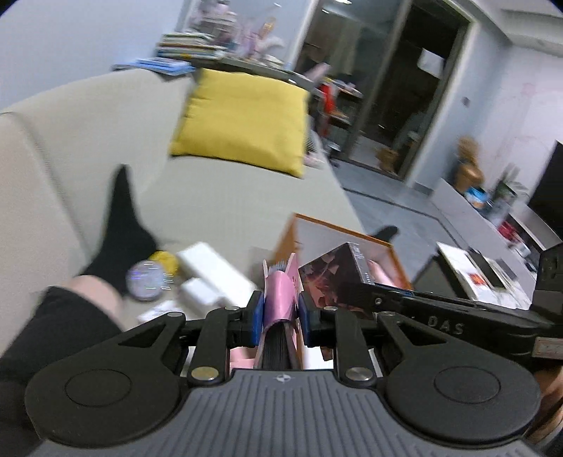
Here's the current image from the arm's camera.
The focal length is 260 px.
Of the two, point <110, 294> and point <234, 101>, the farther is point <234, 101>.
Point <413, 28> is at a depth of one hundred ninety-two centimetres.
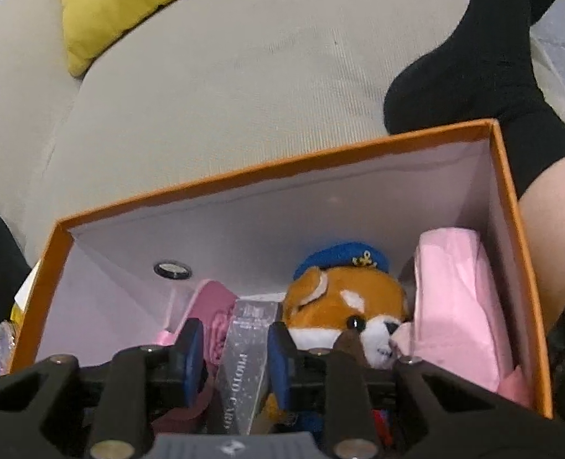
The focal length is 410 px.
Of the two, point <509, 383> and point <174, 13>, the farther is point <174, 13>.
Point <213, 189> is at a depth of seventeen centimetres.
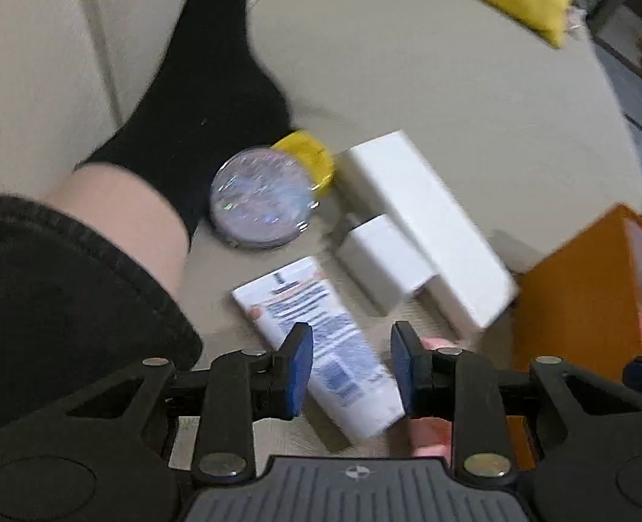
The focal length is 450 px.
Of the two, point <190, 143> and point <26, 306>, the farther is point <190, 143>.
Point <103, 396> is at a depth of eight centimetres.
